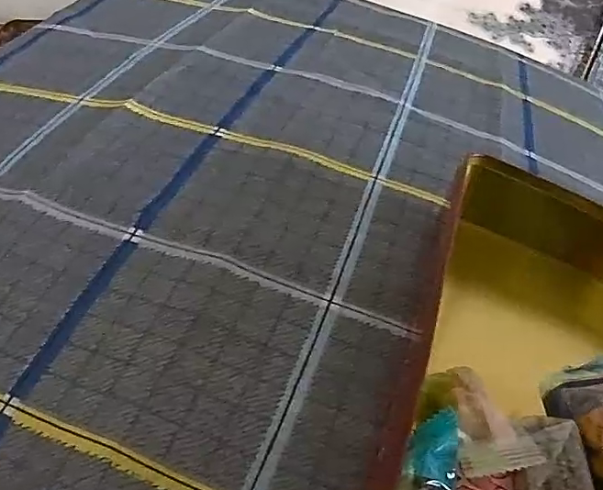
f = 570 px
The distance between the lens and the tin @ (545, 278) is 30.5 cm.
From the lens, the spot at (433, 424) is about 18.2 cm away.
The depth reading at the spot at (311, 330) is 25.0 cm.
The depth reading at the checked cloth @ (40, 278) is 24.6 cm.
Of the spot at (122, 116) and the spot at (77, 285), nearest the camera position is the spot at (77, 285).
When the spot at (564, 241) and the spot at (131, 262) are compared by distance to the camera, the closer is the spot at (131, 262).
